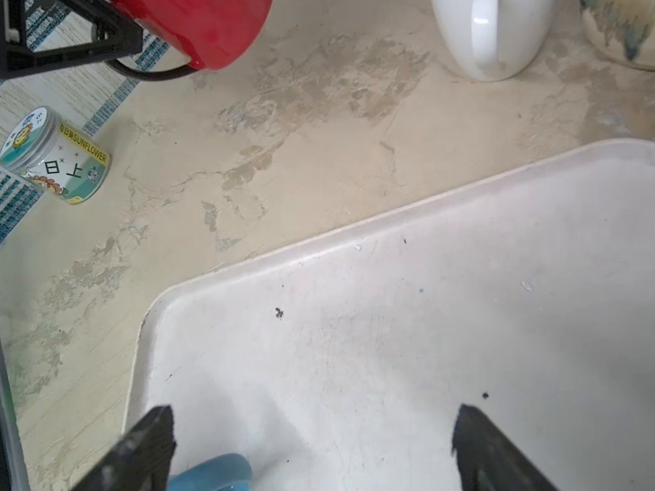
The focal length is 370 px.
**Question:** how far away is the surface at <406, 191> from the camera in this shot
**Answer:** 27.2cm

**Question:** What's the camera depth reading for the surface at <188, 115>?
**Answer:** 44.1cm

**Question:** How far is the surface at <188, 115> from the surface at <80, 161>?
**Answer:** 14.0cm

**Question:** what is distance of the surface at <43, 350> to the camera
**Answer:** 37.1cm

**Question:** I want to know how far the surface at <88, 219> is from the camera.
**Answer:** 43.7cm

